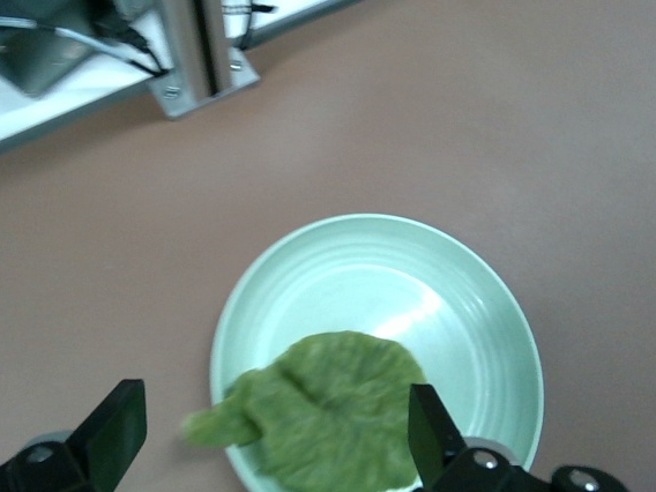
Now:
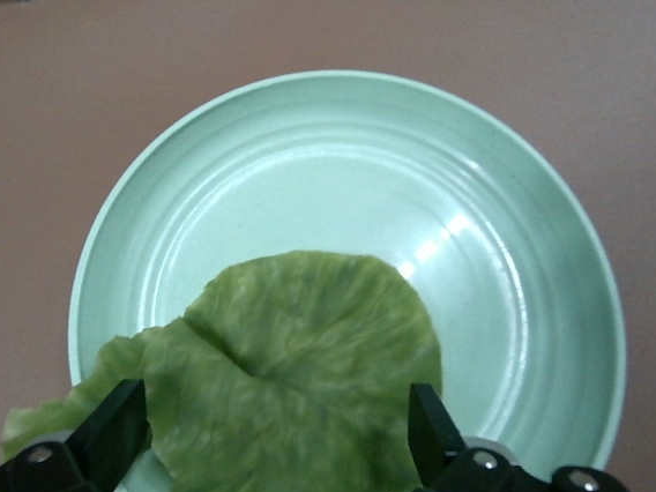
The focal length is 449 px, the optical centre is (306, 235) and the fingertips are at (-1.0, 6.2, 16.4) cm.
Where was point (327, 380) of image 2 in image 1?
[361, 415]
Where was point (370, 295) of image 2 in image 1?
[392, 366]
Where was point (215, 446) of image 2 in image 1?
[294, 444]
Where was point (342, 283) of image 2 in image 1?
[375, 356]
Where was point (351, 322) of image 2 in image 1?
[378, 381]
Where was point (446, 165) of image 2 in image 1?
[440, 277]
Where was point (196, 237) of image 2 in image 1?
[287, 311]
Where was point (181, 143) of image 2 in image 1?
[282, 253]
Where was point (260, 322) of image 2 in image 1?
[323, 373]
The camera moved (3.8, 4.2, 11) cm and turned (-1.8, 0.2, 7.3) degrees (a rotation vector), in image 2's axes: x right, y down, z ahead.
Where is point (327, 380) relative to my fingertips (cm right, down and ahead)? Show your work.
Match in image 1: (361, 415)
Lens distortion: small
Without the rotation = (361, 415) rotated by (1.8, -0.2, -7.3) degrees = (380, 391)
Parallax in x = 380 − 327 = 53 px
Pixels from centre = 380 − 306 = 74 px
Depth = (focal length × move right − pixels from centre × move ahead) / parallax = (449 × 3.8 − 74 × 11) / 53 = (1706.2 − 814) / 53 = 892.2 / 53 = 16.8 cm
Right of the camera = (x − centre x) × depth / focal length = (327 − 306) × 16.8 / 449 = 0.8 cm
Down from the camera = (y − centre y) × depth / focal length = (380 − 235) × 16.8 / 449 = 5.4 cm
Offset = (right, down, depth) − fingertips = (0.8, 5.4, 16.8) − (-1.0, 6.2, 16.4) = (1.8, -0.8, 0.4) cm
If I closed now, would that point be between the fingertips? maybe
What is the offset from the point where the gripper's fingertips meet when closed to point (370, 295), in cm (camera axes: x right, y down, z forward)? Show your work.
Match in image 1: (392, 366)
Lens distortion: small
Without the rotation = (392, 366) rotated by (1.8, -0.2, -7.3) degrees = (405, 339)
Parallax in y = 339 − 295 = 44 px
Pixels from centre = 339 − 235 = 104 px
Depth = (focal length × move down − pixels from centre × move ahead) / parallax = (449 × 4.2 − 104 × 11) / 44 = (1885.8 − 1144) / 44 = 741.8 / 44 = 16.9 cm
Right of the camera = (x − centre x) × depth / focal length = (370 − 306) × 16.9 / 449 = 2.4 cm
Down from the camera = (y − centre y) × depth / focal length = (295 − 235) × 16.9 / 449 = 2.3 cm
Offset = (right, down, depth) − fingertips = (2.4, 2.3, 16.9) − (-1.0, 6.2, 16.4) = (3.4, -3.9, 0.5) cm
If I closed now, would that point be between the fingertips? no
